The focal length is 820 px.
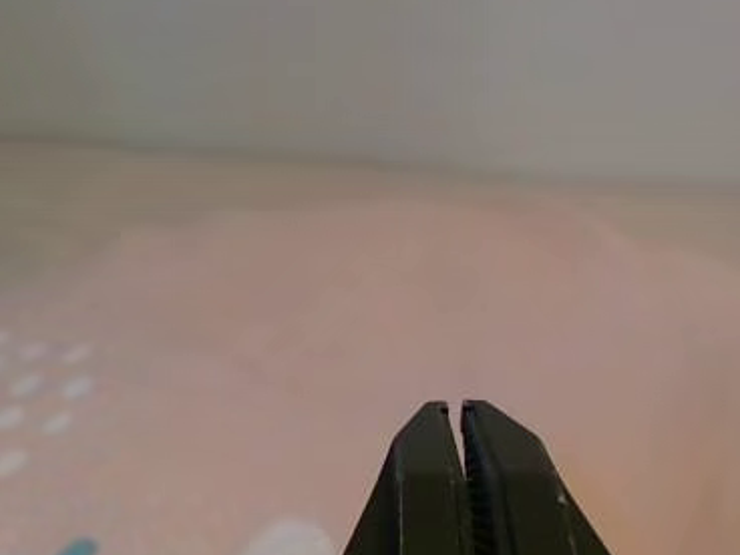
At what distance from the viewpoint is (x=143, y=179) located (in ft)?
2.925

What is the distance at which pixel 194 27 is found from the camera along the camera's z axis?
927 millimetres

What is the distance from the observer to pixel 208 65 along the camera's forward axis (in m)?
0.939

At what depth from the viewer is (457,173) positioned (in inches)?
34.59

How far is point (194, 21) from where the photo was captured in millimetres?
924

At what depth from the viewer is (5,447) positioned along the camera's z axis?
16.7 cm

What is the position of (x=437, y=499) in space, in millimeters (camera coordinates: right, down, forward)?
(7, 23, 82)

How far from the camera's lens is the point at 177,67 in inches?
37.59

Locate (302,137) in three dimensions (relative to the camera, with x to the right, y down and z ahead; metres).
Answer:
(-0.076, -0.157, 0.934)

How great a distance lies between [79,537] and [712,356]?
157 millimetres

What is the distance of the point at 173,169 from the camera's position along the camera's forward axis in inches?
36.24

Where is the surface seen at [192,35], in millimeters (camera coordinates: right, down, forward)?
(-199, -271, 932)

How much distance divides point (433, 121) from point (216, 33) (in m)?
0.263

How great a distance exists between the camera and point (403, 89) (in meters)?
0.871
